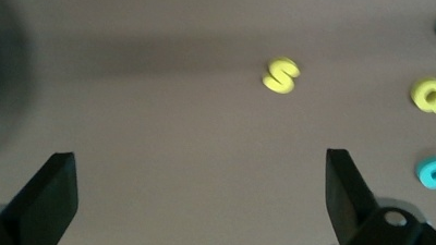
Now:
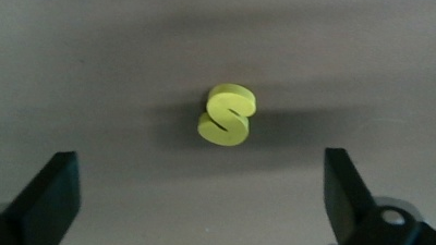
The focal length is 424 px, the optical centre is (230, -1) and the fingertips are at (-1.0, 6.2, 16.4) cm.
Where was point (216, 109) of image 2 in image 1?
[275, 70]
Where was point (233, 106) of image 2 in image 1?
[287, 70]
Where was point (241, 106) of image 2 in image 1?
[290, 70]
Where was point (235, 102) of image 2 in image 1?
[288, 68]
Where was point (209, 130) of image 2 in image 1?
[271, 82]
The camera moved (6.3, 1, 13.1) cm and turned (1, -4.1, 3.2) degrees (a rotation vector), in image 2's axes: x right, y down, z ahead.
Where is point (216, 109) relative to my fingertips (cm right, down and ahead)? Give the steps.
Same point in image 1: (275, 70)
Lens distortion: small
Without the rotation = (275, 70) rotated by (-1, 4.1, -3.2) degrees = (310, 75)
Disparity in x = 310 - 216 = 94 px
Pixels from centre = 310 - 230 = 80 px
Depth = (focal length * move right - pixels from centre * move ahead) / disparity = (424 * 6.3 - 80 * 13.1) / 94 = (2671.2 - 1048) / 94 = 1623.2 / 94 = 17.3 cm
Right of the camera = (x - centre x) * depth / focal length = (216 - 230) * 17.3 / 424 = -0.6 cm
Down from the camera = (y - centre y) * depth / focal length = (109 - (-1)) * 17.3 / 424 = 4.5 cm
From the fingertips = (right, down, depth) - fingertips = (-0.6, 4.5, 17.3) - (-1.0, 6.2, 16.4) = (0.4, -1.7, 0.9) cm
Between the fingers? maybe
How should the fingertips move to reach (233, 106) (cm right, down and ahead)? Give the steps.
Same point in image 1: (287, 70)
Lens distortion: small
Without the rotation = (287, 70) rotated by (-1, 4.1, -3.2) degrees = (323, 74)
Disparity in x = 323 - 233 = 90 px
Pixels from centre = 323 - 230 = 93 px
Depth = (focal length * move right - pixels from centre * move ahead) / disparity = (424 * 6.3 - 93 * 13.1) / 90 = (2671.2 - 1218.3) / 90 = 1452.9 / 90 = 16.1 cm
Right of the camera = (x - centre x) * depth / focal length = (233 - 230) * 16.1 / 424 = 0.1 cm
Down from the camera = (y - centre y) * depth / focal length = (106 - (-1)) * 16.1 / 424 = 4.1 cm
From the fingertips = (right, down, depth) - fingertips = (0.1, 4.1, 16.1) - (-1.0, 6.2, 16.4) = (1.1, -2.1, -0.3) cm
Between the fingers? no
